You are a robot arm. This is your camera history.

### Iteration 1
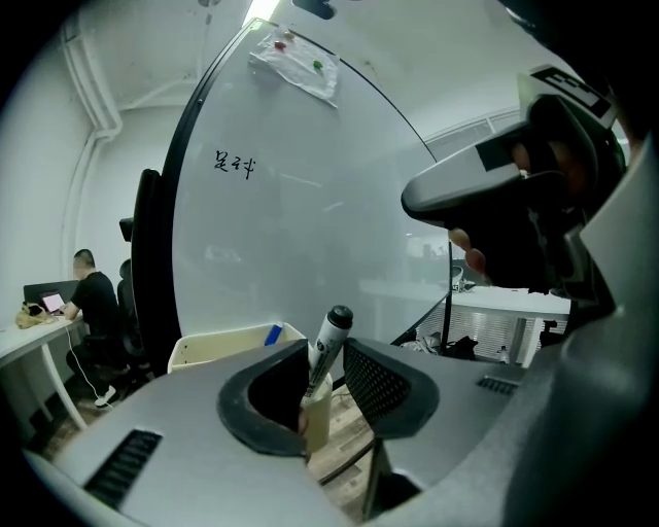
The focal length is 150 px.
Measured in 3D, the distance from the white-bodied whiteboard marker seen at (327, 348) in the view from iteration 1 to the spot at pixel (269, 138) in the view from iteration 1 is 251 millimetres.

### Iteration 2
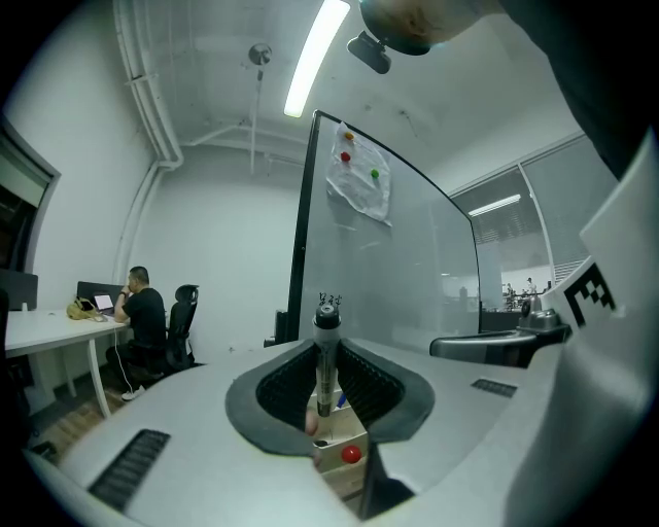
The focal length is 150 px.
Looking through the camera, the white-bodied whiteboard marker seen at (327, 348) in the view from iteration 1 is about 96 millimetres away.
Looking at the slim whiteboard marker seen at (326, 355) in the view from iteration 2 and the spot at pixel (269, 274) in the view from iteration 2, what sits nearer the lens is the slim whiteboard marker seen at (326, 355) in the view from iteration 2.
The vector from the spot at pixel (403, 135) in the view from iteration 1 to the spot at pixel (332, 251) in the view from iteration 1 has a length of 611 millimetres.
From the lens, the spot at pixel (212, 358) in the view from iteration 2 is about 1447 millimetres away.
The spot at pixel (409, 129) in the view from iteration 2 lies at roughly 1834 millimetres from the camera.
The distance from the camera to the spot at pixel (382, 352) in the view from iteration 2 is 80 millimetres.
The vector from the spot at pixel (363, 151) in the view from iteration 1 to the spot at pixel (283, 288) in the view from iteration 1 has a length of 329 millimetres.
